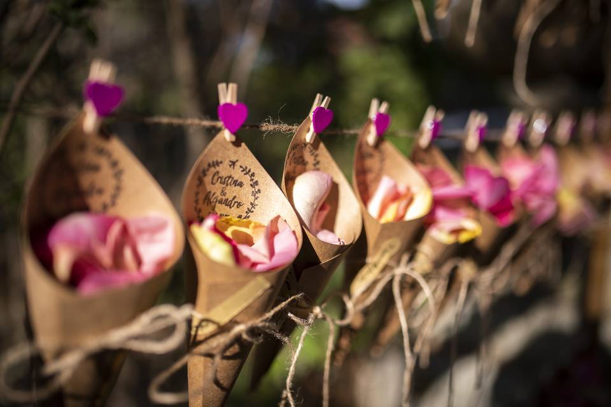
**Length of the wooden clothespin at (100, 77) (longest side)?**
Approximately 36 millimetres

**check: width of the purple felt heart at (104, 96) < 40 millimetres?**
Yep

**How long is the decorative heart clip at (100, 95), measured along its longest visible side?**
Approximately 35 millimetres

**Does the decorative heart clip at (100, 95) stretch wider than 50 millimetres?**
Nope

**Depth comparison between the wooden clothespin at (100, 77) and the yellow flower petal at (456, 231): which is farther?**
The yellow flower petal

